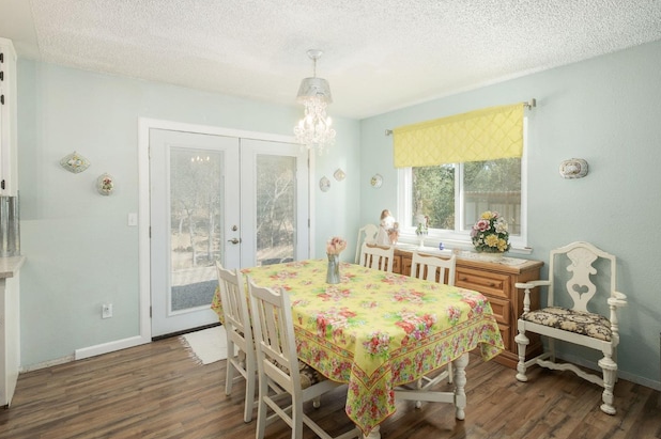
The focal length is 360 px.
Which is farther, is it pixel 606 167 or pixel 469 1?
pixel 606 167

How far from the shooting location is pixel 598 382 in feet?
8.17

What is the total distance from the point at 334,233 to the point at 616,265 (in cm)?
297

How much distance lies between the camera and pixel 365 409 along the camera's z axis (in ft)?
5.06

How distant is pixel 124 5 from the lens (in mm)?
2122

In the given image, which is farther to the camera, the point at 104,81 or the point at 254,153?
the point at 254,153

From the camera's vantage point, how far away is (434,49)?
272 cm

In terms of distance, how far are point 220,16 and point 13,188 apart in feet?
6.64

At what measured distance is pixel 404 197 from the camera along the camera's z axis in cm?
457

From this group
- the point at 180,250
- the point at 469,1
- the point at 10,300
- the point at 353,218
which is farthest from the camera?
the point at 353,218

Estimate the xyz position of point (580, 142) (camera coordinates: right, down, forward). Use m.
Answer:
(2.04, -0.63, 2.97)

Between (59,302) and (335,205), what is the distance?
3.08 meters

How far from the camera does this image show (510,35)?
249cm

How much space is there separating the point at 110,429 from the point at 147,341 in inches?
53.8

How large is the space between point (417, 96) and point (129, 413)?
150 inches

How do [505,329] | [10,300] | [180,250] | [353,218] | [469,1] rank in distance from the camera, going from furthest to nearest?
1. [353,218]
2. [180,250]
3. [505,329]
4. [10,300]
5. [469,1]

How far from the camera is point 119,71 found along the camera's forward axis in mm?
3159

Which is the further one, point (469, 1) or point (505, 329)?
point (505, 329)

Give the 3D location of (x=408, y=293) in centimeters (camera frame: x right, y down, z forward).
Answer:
(48, 46, 225)

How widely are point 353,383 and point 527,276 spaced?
2191 millimetres

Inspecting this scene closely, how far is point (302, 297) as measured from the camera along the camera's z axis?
7.16 ft

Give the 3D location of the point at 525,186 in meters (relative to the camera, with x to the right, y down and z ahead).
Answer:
(1.81, -0.31, 3.36)

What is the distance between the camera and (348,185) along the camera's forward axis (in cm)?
497
